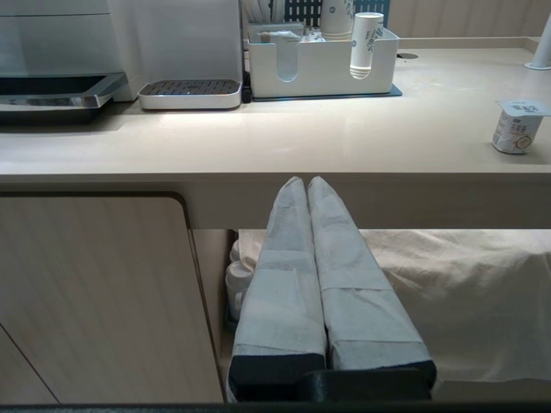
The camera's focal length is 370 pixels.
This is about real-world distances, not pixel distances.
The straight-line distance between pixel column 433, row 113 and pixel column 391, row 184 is 23.8 cm.
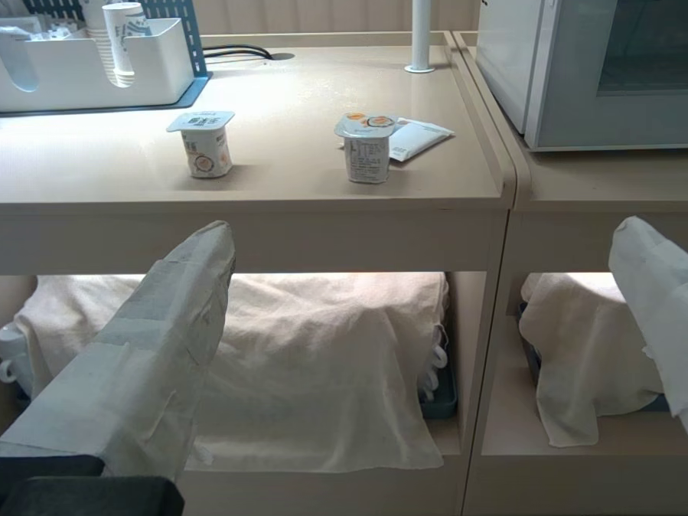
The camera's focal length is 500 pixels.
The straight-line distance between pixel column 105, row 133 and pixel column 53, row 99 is 14.3 cm.
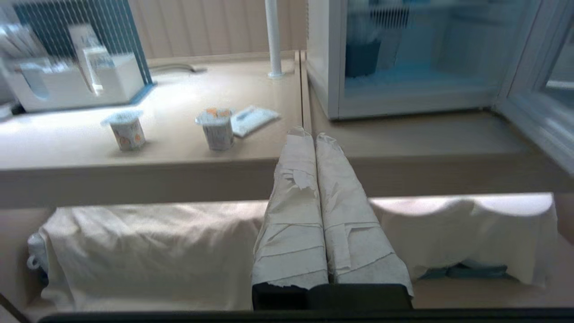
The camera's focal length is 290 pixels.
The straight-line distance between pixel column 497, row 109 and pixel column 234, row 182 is 55.0 cm.
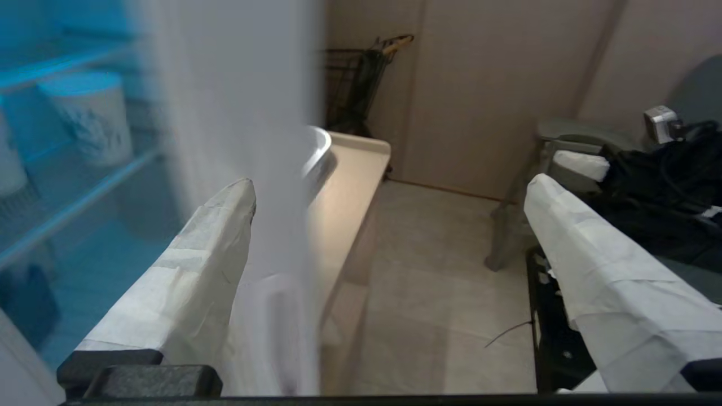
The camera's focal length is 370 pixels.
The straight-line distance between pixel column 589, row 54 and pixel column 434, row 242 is 115.6 cm.
